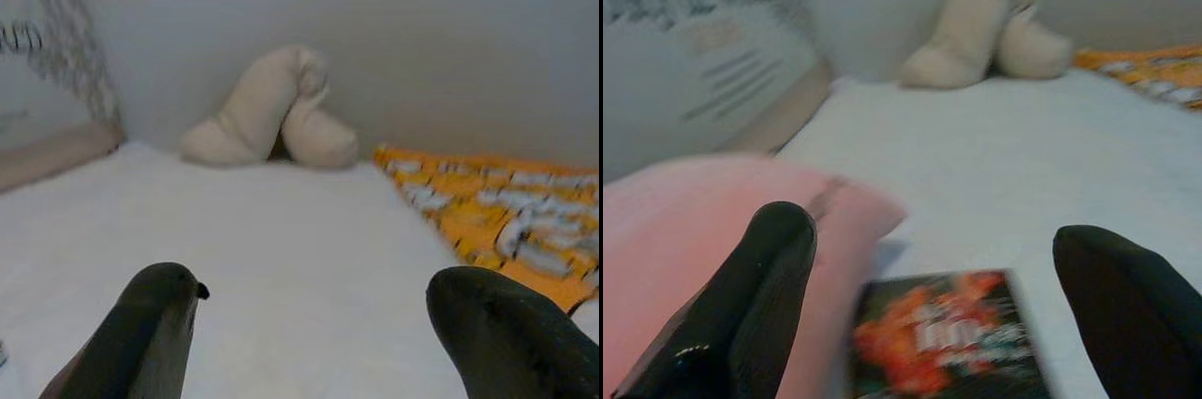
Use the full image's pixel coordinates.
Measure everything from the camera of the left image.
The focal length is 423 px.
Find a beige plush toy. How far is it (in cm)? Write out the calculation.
Pixel: (263, 108)
Edges: (269, 155), (270, 52)
Size in the image = sqrt((270 - 269)^2 + (155 - 52)^2) = 103 px
Real size ≈ 25.0 cm
Distance = focal length * real size / size in the image = 423 * 25.0 / 103 = 102.7 cm
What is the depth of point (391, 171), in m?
1.04
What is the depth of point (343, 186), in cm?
92.0
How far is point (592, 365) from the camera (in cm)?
6.2
